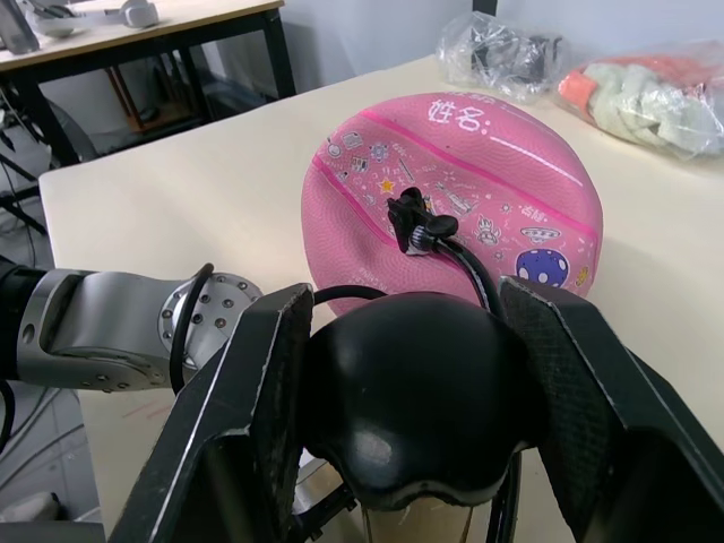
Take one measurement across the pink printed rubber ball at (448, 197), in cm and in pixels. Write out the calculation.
Real size ≈ 15.3 cm
Edges: (302, 197), (597, 197)
Size in the image = 597 - 302 = 295 px
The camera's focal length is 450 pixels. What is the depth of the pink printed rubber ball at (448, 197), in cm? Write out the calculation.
Distance from the camera = focal length · real size / size in the image = 450 · 15.3 / 295 = 23.3 cm
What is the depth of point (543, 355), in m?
0.076
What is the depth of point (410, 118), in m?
0.245
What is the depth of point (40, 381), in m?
0.212
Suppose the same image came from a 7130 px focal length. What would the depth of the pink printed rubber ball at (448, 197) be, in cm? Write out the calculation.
Distance from the camera = focal length · real size / size in the image = 7130 · 15.3 / 295 = 369.8 cm
